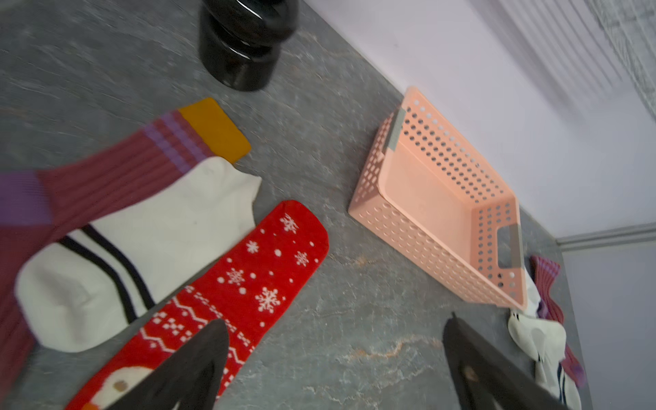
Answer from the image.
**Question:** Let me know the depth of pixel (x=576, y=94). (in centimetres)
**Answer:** It's 44.2 cm away.

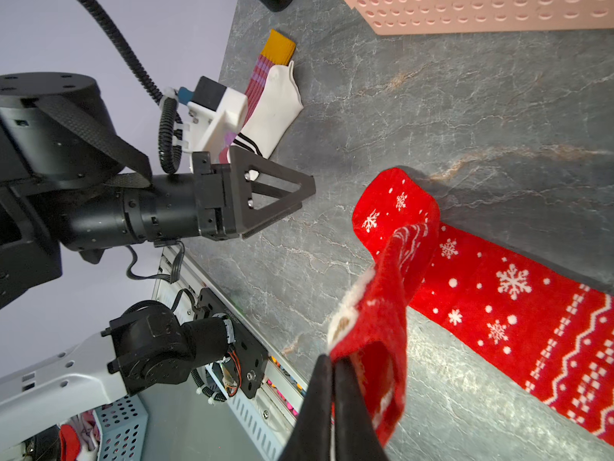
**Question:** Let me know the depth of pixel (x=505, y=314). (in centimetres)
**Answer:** It's 18.4 cm away.

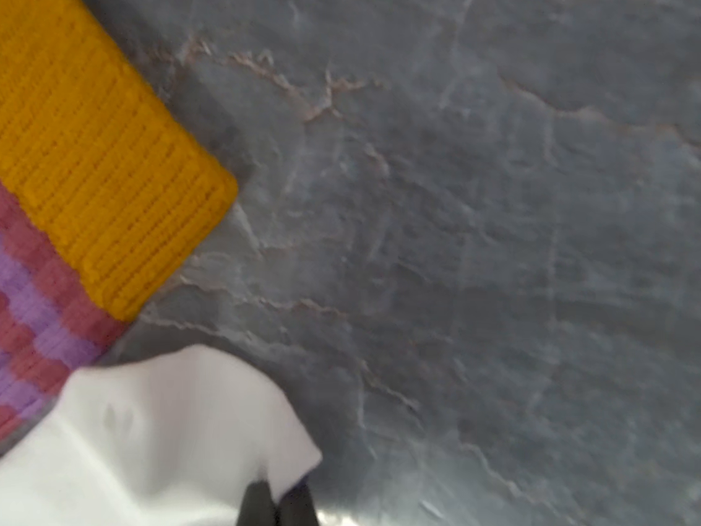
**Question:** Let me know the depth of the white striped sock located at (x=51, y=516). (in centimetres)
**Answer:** It's 9.2 cm away.

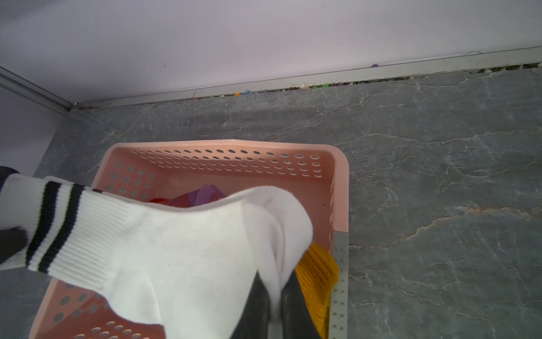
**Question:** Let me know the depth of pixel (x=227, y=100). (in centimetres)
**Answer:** It's 32.8 cm away.

